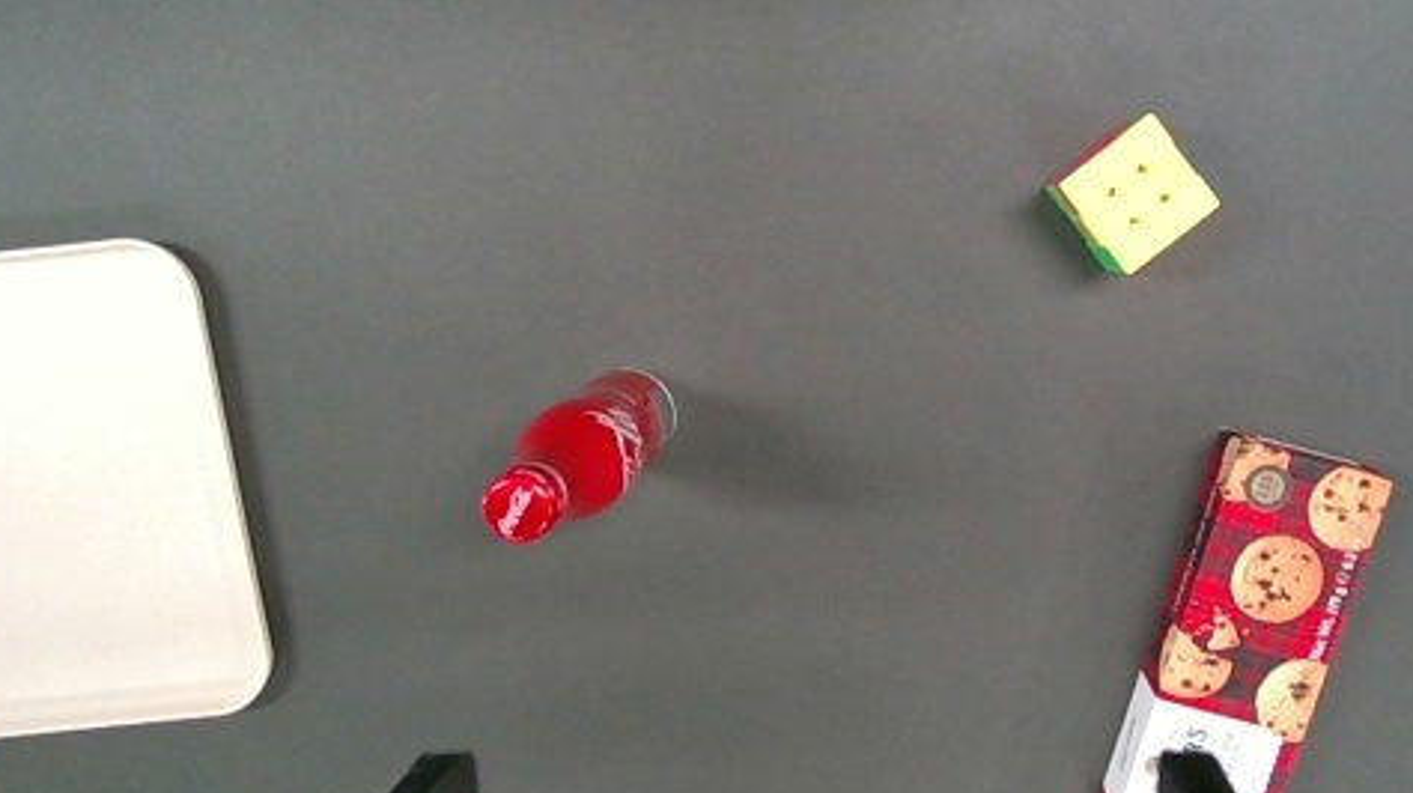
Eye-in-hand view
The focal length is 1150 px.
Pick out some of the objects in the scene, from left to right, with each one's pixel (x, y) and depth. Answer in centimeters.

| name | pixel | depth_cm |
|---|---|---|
| red bottle | [576, 457] | 48.4 |
| yellow cube | [1134, 195] | 55.2 |

